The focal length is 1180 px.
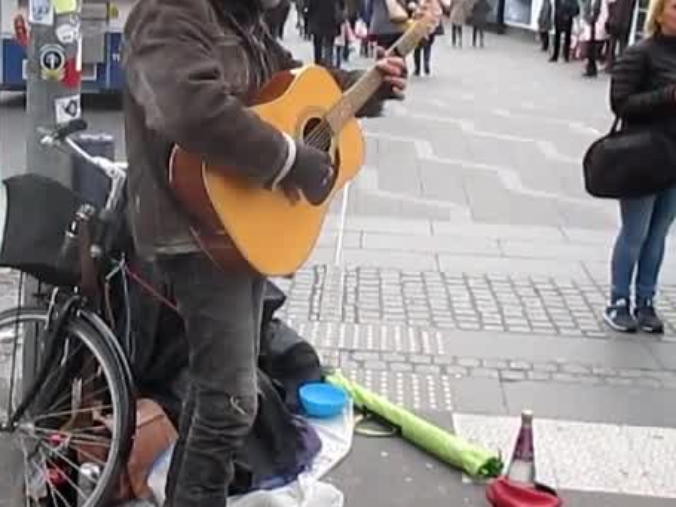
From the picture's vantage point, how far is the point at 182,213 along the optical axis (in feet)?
9.43

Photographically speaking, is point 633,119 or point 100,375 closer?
point 100,375

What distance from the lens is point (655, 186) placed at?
5675 mm

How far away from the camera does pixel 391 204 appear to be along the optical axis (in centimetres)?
881

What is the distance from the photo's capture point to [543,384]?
503cm

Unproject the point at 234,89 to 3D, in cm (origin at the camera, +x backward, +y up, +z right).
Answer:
(-292, 41, -26)

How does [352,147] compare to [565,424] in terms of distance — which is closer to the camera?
[352,147]

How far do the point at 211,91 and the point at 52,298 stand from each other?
1.07m

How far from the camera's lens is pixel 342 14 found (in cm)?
1693

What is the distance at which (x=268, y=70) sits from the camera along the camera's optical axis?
10.1 ft

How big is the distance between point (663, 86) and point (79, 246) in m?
3.32

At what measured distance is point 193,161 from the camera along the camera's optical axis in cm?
280

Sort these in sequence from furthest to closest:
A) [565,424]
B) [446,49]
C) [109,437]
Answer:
[446,49], [565,424], [109,437]

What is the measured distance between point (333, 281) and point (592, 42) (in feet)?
50.6

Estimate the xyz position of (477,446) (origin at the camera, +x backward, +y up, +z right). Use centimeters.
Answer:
(-423, -67, 48)

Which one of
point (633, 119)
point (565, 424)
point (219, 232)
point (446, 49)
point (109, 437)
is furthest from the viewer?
point (446, 49)

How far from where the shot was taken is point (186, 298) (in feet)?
9.68

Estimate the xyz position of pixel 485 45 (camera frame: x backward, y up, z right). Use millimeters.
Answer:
(-28509, 4979, 3497)

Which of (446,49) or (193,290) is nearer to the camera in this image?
(193,290)

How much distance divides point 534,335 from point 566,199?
3705 mm

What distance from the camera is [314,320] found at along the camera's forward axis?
5.75m

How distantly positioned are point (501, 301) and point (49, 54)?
2.99m

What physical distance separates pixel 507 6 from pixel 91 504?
30618 mm
